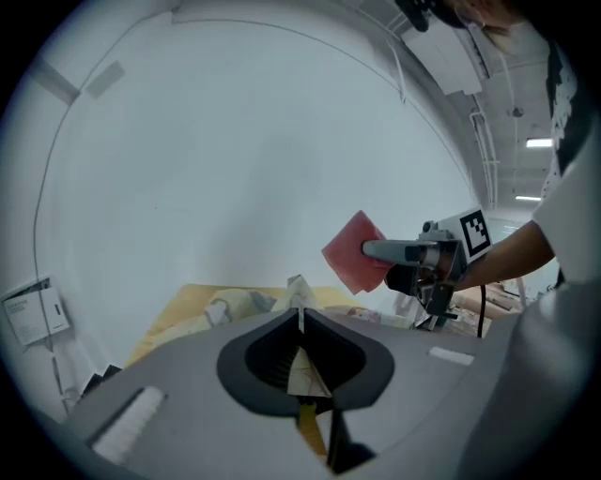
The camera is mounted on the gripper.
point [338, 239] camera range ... 8.8 in
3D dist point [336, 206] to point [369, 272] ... 16.0 in
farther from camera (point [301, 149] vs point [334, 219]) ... point [334, 219]
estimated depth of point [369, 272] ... 7.8 in
